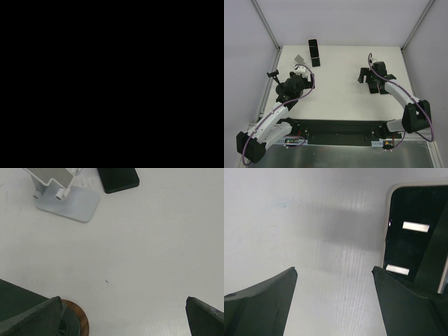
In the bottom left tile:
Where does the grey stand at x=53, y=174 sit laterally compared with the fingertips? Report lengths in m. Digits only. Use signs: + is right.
-0.11
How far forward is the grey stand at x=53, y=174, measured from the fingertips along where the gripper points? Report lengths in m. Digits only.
0.24
